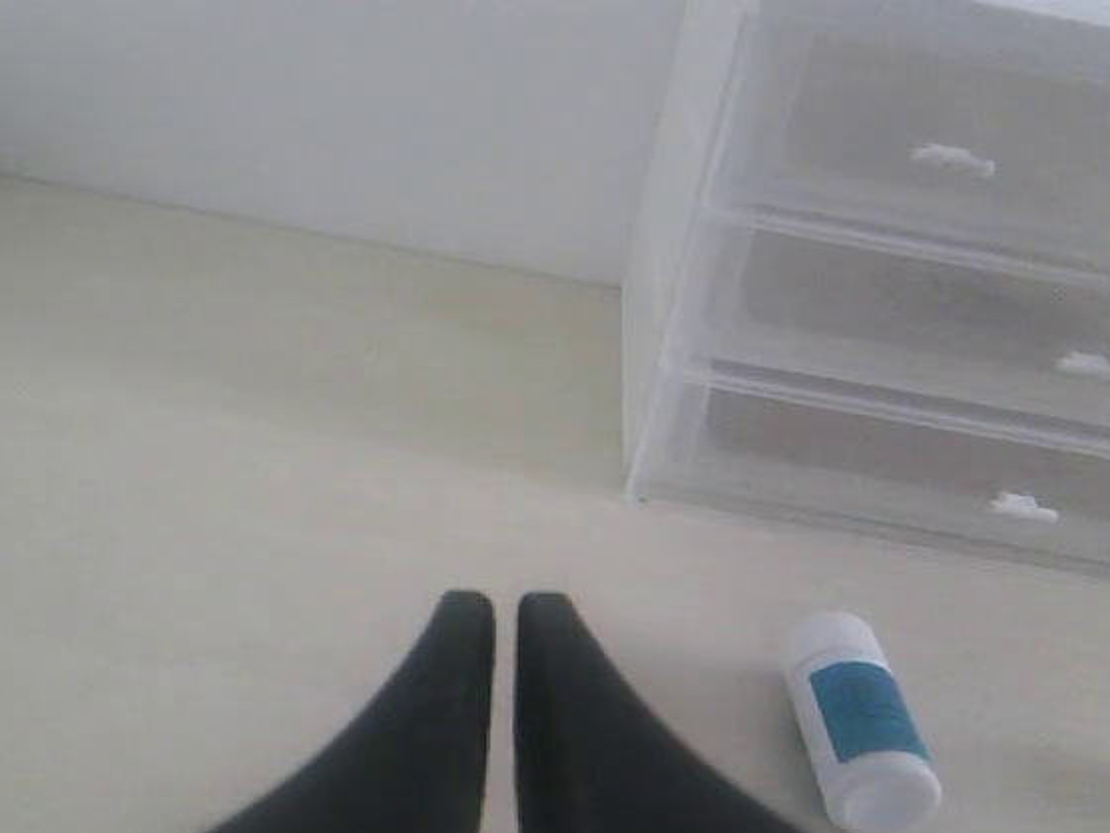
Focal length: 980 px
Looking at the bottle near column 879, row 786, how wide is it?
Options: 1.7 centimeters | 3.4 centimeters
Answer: 3.4 centimeters
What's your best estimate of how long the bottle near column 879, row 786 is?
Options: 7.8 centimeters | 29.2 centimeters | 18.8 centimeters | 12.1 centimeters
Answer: 7.8 centimeters
